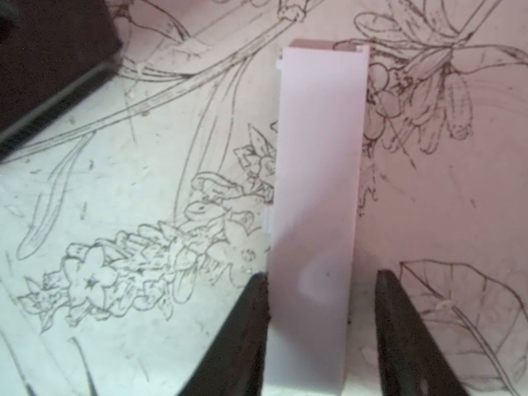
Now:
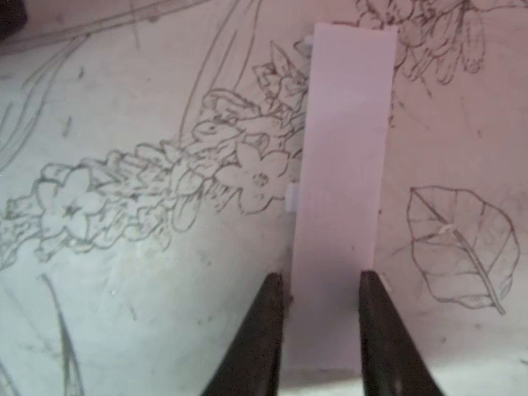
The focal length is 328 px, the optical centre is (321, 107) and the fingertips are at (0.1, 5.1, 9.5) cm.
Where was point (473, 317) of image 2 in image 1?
out of view
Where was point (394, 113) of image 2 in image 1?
[376, 186]
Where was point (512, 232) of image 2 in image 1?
[522, 310]
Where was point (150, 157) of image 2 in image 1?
[150, 236]
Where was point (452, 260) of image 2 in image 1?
[452, 338]
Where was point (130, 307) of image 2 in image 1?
[143, 369]
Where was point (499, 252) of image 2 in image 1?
[508, 331]
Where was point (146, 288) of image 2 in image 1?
[155, 352]
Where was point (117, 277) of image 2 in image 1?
[131, 342]
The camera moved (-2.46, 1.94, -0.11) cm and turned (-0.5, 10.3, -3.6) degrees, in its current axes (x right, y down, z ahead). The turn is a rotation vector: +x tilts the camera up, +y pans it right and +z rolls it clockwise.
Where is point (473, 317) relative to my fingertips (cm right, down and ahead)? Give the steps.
Match in image 1: out of view, so can't triangulate
Depth ≈ 10.6 cm
Right of the camera ≈ 4.9 cm
Down from the camera ≈ 6.4 cm
Offset = (right, down, depth) - fingertips = (4.9, 6.4, 10.6) - (0.1, 5.1, 9.5) = (4.8, 1.3, 1.1) cm
Would closing now pinch that exact spot? maybe
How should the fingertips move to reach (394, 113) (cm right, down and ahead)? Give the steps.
Match in image 1: (376, 186)
Lens distortion: small
With the camera's turn undone = (376, 186) rotated by (0.5, -10.3, 3.6) degrees = (312, 183)
Shift in x = 312 - 394 = -82 px
Pixels from centre = 312 - 321 = -9 px
Depth = (focal length · move right - pixels from centre · move ahead) / shift = (328 · (-2.46) - (-9) · (-0.11)) / (-82) = (-806.88 - 0.99) / (-82) = -807.87 / (-82) = 9.9 cm
Right of the camera = (x - centre x) · depth / focal length = (394 - 321) · 9.9 / 328 = 2.2 cm
Down from the camera = (y - centre y) · depth / focal length = (113 - 107) · 9.9 / 328 = 0.2 cm
Offset = (right, down, depth) - fingertips = (2.2, 0.2, 9.9) - (0.1, 5.1, 9.5) = (2.1, -4.9, 0.4) cm
Would closing now pinch that exact spot? no
